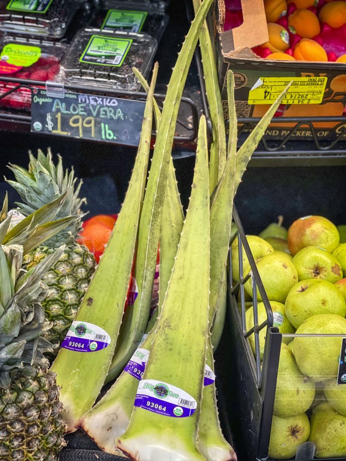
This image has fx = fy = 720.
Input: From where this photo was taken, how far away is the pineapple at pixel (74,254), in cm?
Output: 96.7 cm
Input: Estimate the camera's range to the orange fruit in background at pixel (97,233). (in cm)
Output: 112.1 cm
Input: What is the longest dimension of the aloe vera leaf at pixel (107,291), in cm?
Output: 46.6 cm
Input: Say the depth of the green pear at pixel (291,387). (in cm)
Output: 82.8 cm
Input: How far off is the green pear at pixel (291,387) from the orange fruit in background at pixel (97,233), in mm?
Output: 425 mm
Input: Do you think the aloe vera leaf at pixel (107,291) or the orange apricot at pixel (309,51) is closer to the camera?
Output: The aloe vera leaf
